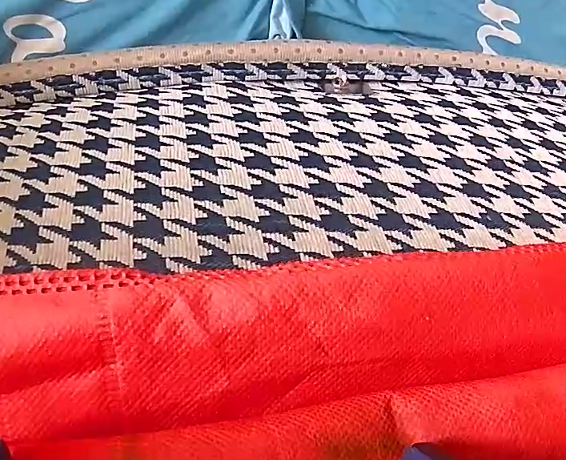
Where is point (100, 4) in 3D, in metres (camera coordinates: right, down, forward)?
(-0.107, -0.141, 0.335)

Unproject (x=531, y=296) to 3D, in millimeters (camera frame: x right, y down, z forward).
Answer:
(82, 19, 182)

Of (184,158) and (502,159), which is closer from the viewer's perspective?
(184,158)

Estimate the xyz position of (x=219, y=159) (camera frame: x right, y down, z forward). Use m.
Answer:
(-0.029, -0.033, 0.273)

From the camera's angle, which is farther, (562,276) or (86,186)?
(86,186)

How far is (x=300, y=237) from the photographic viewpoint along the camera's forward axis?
236mm

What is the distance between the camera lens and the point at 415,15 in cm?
37.9

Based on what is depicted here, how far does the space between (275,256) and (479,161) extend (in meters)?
0.139

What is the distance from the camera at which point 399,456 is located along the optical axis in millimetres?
145

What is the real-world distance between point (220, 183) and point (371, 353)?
121 mm

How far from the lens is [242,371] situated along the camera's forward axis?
155mm

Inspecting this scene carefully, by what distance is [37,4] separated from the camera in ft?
1.063

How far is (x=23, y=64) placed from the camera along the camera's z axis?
323 mm

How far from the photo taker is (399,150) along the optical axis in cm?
29.8

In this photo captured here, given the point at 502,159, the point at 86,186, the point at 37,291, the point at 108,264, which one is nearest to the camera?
the point at 37,291

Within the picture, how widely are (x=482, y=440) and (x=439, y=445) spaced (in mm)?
13

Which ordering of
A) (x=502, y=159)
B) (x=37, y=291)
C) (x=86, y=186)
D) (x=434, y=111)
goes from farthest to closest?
1. (x=434, y=111)
2. (x=502, y=159)
3. (x=86, y=186)
4. (x=37, y=291)

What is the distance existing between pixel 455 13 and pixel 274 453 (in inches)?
13.60

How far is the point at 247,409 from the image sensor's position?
0.507 ft

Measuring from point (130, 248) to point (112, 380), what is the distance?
81 millimetres

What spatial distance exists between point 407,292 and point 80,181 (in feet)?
0.504

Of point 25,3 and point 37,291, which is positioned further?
point 25,3

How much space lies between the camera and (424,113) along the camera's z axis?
13.25 inches
